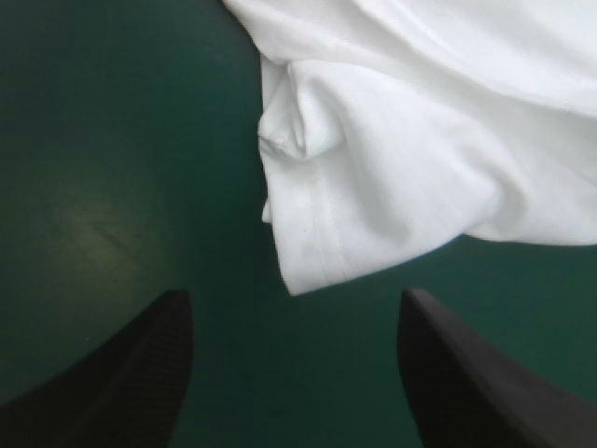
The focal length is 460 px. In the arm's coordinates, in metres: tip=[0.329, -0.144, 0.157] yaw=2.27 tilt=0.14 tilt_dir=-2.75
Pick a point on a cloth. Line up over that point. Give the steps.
Cloth: at (423, 121)
Going straight down, the gripper lands at: (291, 243)
Gap right in the image ≈ 0.055 m
Gap up in the image ≈ 0.045 m
Image right, in the arm's axes = (cos(yaw), sin(yaw)) = (cos(2.27), sin(2.27)) = (-0.644, 0.765)
Image up, in the arm's axes = (-sin(yaw), cos(yaw)) = (-0.765, -0.644)
Move = gap right × image right + gap up × image up = 0.055 × (-0.644, 0.765) + 0.045 × (-0.765, -0.644) = (-0.070, 0.013) m
Target = tip + move = (0.329, -0.144) + (-0.070, 0.013) = (0.259, -0.131) m
Distance to move = √((-0.070)² + 0.013²) = 0.071 m
Lined up already (within 0.02 m)? 0.071 ≥ 0.02, so no
